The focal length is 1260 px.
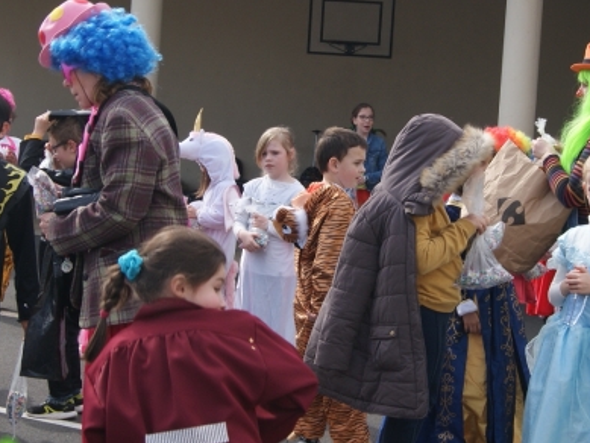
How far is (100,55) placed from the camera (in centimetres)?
453

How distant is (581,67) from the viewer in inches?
250

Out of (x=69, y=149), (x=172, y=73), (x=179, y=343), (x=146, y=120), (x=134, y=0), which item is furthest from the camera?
(x=172, y=73)

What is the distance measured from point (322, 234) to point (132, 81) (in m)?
1.65

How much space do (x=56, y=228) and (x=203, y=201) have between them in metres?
2.96

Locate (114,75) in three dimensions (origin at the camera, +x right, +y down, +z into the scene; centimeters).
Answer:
(-65, -53, 457)

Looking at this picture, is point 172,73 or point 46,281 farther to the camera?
point 172,73

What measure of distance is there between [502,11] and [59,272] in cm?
1272

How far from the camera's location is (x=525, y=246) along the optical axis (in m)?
6.35

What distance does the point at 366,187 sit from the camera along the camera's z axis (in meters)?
13.7

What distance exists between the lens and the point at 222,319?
3.35 metres

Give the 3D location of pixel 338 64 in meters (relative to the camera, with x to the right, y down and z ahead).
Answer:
(0.62, -2.22, 17.73)

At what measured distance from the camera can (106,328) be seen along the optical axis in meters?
4.17

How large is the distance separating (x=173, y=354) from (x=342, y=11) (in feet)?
48.3

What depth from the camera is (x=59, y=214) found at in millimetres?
4628

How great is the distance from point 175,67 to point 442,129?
13816mm

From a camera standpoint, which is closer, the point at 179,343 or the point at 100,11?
the point at 179,343

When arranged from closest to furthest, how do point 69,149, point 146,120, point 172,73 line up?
point 146,120, point 69,149, point 172,73

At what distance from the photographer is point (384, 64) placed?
17.5 metres

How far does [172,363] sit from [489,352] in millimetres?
2770

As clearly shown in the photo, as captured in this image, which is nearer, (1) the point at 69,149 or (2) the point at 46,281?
(2) the point at 46,281

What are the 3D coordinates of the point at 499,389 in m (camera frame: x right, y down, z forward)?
(0.93, 0.77, 5.71)

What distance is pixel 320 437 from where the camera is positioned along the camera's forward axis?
595 cm
